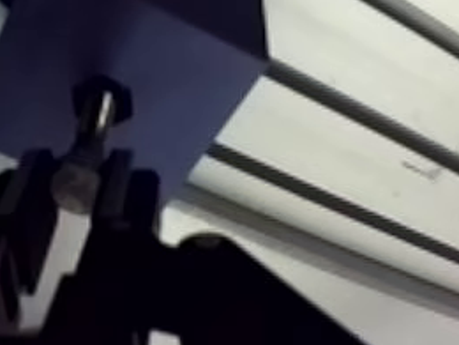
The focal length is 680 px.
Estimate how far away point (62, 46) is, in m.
0.195
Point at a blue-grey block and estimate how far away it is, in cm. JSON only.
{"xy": [136, 9], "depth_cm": 18.8}
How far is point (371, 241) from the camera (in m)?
0.340
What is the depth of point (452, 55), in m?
0.273
